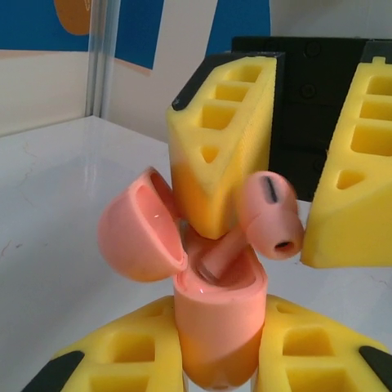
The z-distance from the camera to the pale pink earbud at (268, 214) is 66 mm.
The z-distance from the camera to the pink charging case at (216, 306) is 62 mm.
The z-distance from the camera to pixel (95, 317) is 287 mm.
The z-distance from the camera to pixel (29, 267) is 320 mm.
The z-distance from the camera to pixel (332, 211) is 60 mm.
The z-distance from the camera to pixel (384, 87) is 87 mm.
